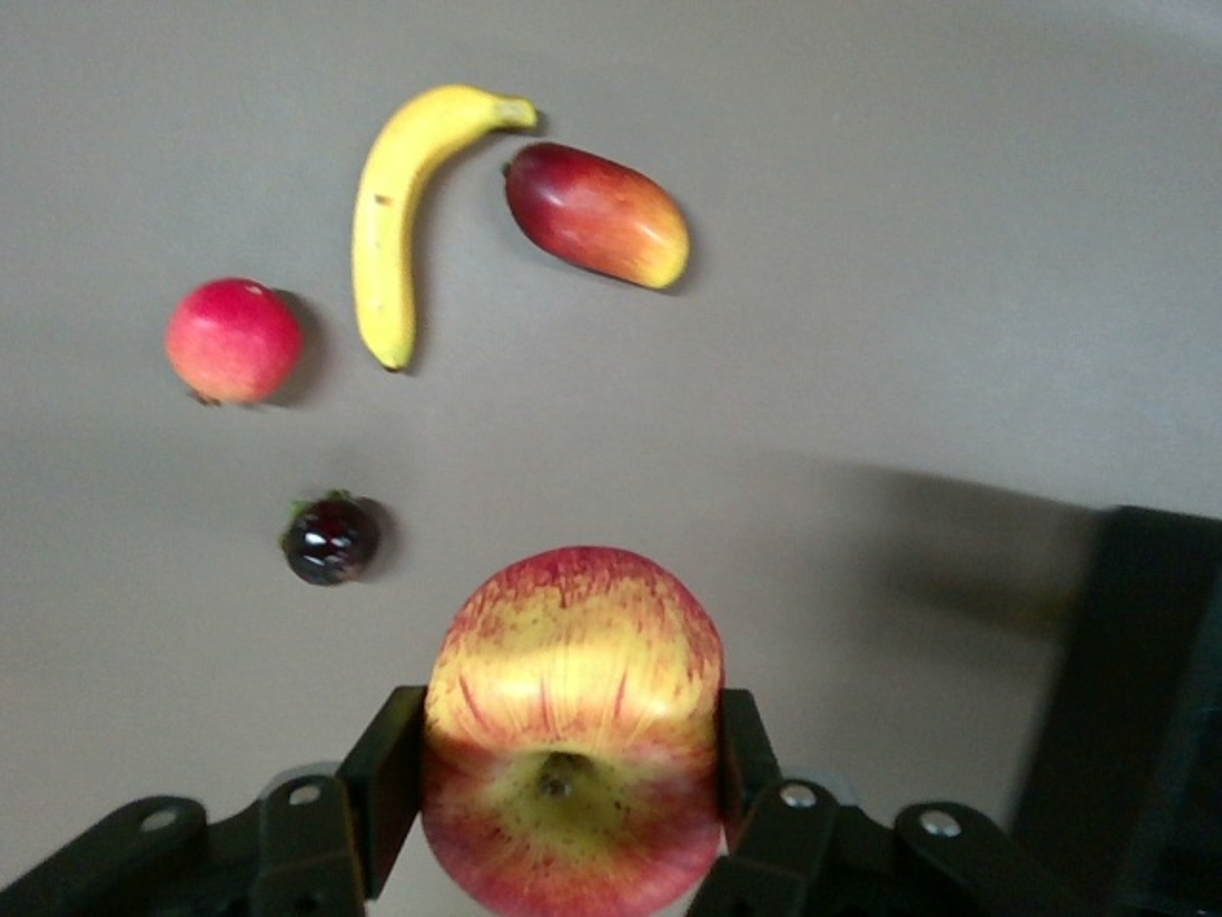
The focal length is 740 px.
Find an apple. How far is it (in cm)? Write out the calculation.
Location: (575, 686)
Endpoints: (424, 731), (715, 731)
Apparent size = 715 - 424 = 291 px
Real size ≈ 5.6 cm
Depth = focal length · real size / apparent size = 740 · 5.6 / 291 = 14.2 cm
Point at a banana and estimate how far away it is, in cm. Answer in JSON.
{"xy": [443, 119], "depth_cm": 45.5}
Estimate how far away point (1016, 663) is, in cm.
49.9
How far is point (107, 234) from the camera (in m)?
0.512
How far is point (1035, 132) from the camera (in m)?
0.453
